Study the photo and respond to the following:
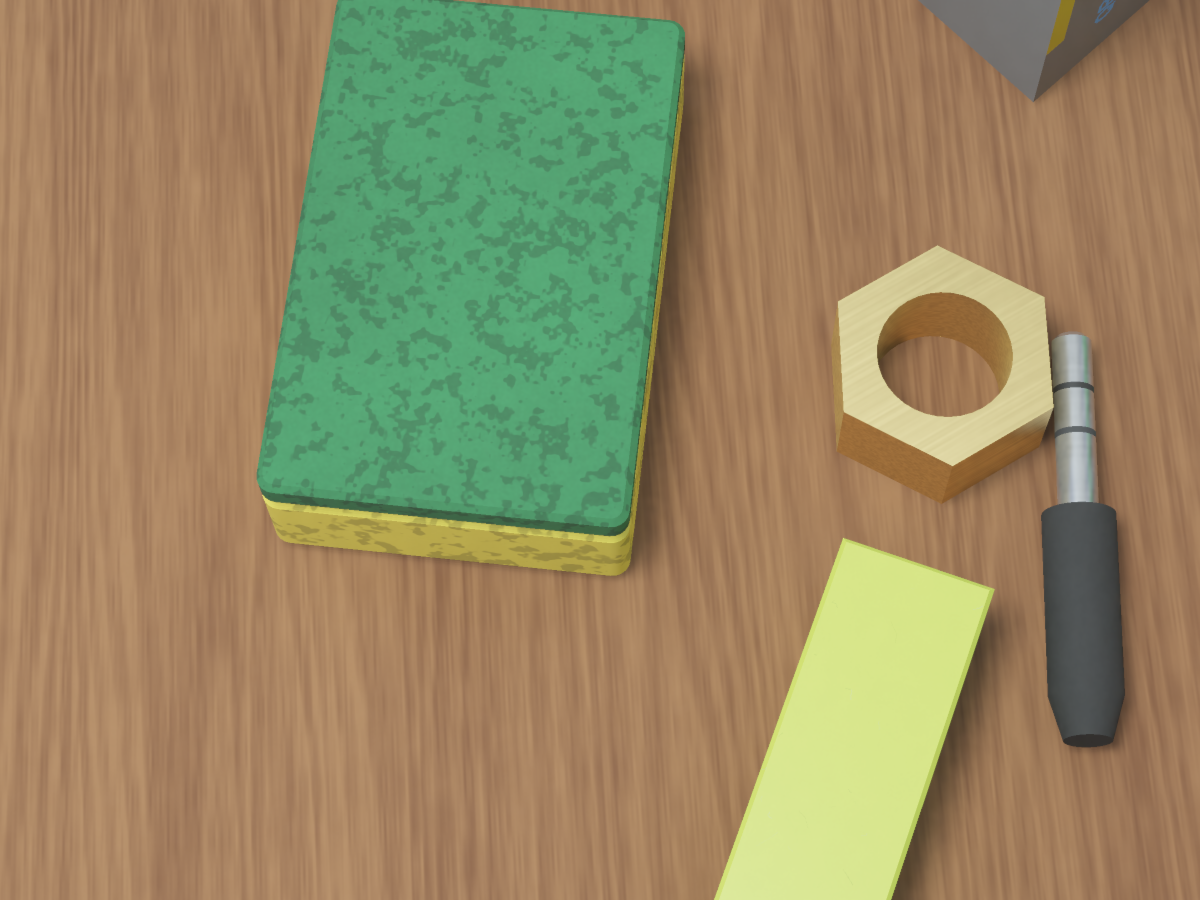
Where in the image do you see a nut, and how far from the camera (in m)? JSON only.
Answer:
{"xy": [964, 317], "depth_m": 0.433}

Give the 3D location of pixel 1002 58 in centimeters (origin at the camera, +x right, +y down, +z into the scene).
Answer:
(6.7, -6.5, 45.4)

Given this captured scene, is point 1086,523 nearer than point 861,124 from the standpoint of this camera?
Yes

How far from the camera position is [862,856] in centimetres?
39.2

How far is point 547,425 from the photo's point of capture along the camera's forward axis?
41.0 centimetres

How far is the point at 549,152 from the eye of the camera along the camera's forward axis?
427 mm

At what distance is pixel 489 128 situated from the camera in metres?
0.428

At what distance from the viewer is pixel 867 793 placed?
1.296ft

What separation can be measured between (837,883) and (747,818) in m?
0.016

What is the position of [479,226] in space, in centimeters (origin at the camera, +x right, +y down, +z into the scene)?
(-1.9, -3.4, 42.2)

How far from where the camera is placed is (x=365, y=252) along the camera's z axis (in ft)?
1.381

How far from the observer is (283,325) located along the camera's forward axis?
41.7cm

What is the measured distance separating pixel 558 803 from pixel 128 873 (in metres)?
0.065

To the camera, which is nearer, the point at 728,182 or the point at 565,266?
the point at 565,266

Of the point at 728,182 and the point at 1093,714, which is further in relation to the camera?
the point at 728,182

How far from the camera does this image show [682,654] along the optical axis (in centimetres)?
42.3

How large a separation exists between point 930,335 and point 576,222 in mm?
62

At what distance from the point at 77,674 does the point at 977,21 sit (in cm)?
18.0
